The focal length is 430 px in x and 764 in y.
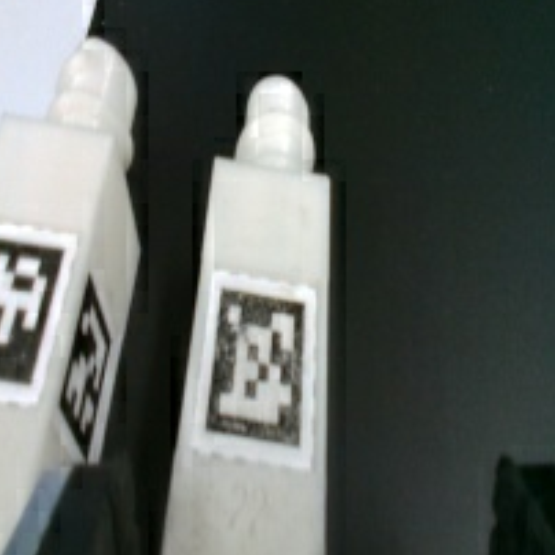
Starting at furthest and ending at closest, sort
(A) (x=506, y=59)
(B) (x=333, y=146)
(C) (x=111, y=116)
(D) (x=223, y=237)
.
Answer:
(A) (x=506, y=59) → (B) (x=333, y=146) → (C) (x=111, y=116) → (D) (x=223, y=237)

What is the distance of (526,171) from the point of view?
15.7 cm

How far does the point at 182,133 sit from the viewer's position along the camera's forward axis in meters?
0.15

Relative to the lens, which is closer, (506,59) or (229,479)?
(229,479)

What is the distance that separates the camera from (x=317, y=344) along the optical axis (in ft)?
0.31

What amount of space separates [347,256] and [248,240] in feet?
0.16

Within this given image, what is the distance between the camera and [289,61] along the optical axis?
17.0 cm

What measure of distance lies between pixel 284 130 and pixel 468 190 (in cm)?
7.1

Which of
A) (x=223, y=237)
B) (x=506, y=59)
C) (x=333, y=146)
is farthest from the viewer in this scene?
(x=506, y=59)

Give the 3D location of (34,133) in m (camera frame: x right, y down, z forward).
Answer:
(-0.062, -0.021, 0.111)

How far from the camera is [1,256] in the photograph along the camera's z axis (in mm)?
99

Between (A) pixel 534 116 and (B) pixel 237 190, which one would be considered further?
(A) pixel 534 116

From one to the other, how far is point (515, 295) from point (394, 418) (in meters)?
0.05

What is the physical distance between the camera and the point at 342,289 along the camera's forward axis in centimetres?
13.7

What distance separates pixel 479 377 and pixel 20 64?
0.555 ft

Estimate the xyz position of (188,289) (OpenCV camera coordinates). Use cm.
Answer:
(-2.7, 0.2, 13.4)

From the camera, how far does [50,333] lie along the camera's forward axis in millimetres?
94

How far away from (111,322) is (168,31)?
0.08 meters

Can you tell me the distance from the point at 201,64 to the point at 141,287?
60 millimetres

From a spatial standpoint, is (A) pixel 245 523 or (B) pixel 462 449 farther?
(B) pixel 462 449

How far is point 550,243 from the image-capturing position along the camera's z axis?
0.481ft

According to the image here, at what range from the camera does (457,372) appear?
0.13 m

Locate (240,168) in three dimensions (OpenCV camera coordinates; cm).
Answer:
(-1.0, -1.6, 11.2)
